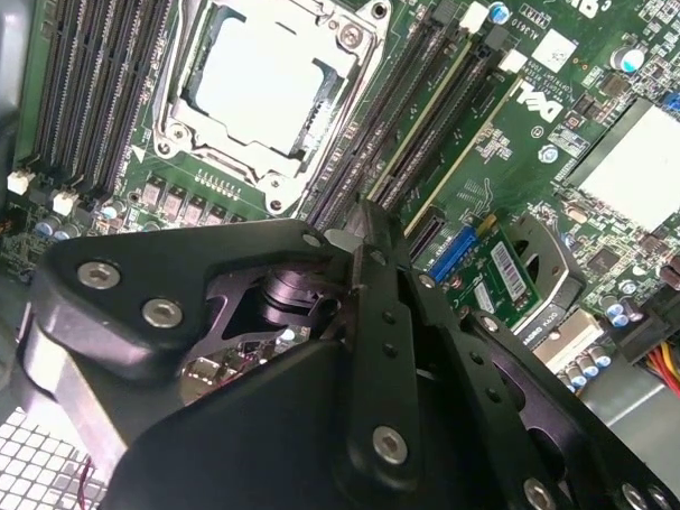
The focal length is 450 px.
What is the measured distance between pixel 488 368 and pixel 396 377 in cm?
2.8

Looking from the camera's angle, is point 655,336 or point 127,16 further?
point 655,336

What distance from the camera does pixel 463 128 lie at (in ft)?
0.56

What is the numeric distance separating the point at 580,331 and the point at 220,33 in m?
0.22

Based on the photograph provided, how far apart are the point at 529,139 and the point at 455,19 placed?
0.06 metres

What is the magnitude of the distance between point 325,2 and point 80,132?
12.3cm

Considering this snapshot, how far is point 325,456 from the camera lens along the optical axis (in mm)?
66

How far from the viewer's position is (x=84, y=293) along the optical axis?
6.9 centimetres

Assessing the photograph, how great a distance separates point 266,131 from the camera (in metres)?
0.19

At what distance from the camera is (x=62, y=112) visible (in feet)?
0.64

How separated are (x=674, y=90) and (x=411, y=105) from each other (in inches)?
4.15

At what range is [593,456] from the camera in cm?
9.1

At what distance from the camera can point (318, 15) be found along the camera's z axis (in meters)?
0.16

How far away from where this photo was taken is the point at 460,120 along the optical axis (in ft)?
0.58

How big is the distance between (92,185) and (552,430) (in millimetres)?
211

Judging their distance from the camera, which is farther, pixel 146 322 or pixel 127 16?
pixel 127 16

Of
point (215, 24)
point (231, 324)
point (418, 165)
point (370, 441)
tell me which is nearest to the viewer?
point (370, 441)

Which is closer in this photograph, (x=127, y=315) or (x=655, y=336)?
(x=127, y=315)

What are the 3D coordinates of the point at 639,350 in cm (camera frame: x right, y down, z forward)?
(15.1, 4.8, 22.0)

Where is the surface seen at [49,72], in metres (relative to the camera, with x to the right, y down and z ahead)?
(-0.121, -0.076, 0.184)

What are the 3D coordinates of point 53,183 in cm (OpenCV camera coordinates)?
(-13.0, -3.2, 20.0)

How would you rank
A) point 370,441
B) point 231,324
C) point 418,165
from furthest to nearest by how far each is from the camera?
1. point 418,165
2. point 231,324
3. point 370,441

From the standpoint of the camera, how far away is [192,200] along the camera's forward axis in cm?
21.2
